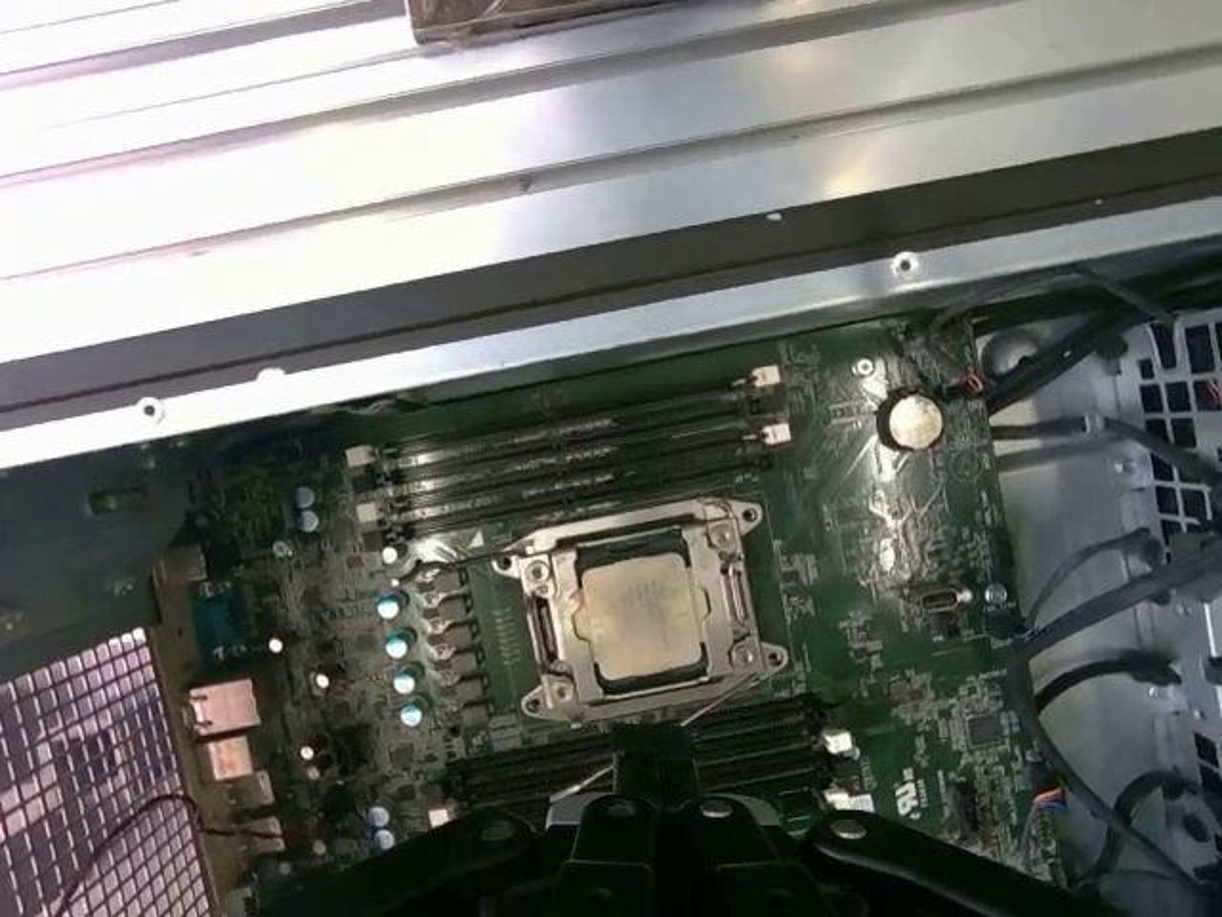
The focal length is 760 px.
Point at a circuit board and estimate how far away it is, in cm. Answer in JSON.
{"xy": [426, 679], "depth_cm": 29.4}
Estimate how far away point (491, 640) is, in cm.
29.4
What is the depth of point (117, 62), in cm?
30.8
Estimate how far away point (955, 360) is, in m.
0.289
